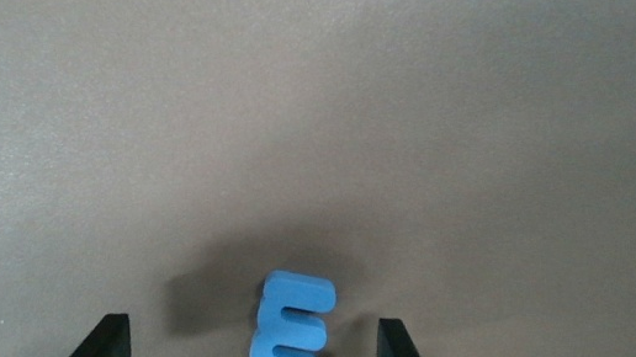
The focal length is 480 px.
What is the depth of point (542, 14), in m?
0.148
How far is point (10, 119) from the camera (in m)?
0.154
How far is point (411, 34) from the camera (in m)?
0.149
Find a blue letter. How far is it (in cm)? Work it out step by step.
Pixel: (291, 326)
Opposite edges: (257, 320), (328, 335)
Apparent size = sqrt((328 - 257)**2 + (335 - 320)**2) = 73 px
Actual size ~ 2.4 cm
Depth = focal length * actual size / apparent size = 480 * 2.4 / 73 = 15.8 cm
